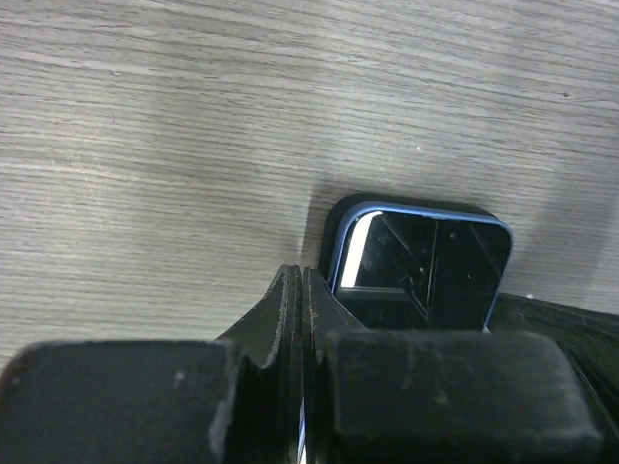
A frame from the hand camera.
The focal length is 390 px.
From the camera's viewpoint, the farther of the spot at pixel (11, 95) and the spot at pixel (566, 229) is the spot at pixel (566, 229).
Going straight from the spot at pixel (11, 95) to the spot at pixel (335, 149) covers 11.0 centimeters.
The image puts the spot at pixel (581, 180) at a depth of 16.9 centimeters.
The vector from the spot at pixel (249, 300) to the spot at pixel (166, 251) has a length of 3.9 centimeters.
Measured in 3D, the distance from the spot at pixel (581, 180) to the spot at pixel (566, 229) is 2.3 centimeters.
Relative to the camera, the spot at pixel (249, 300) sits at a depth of 16.4 centimeters.
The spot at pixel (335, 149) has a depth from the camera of 14.9 centimeters.
